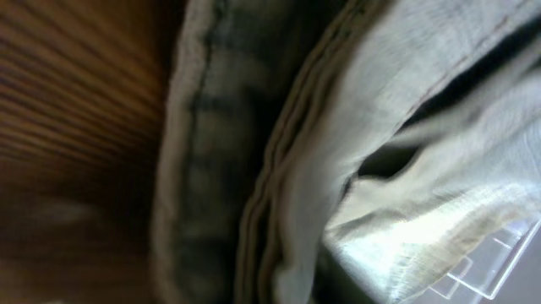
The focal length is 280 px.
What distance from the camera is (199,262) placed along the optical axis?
0.074 meters

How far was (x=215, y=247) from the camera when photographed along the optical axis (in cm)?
7.6
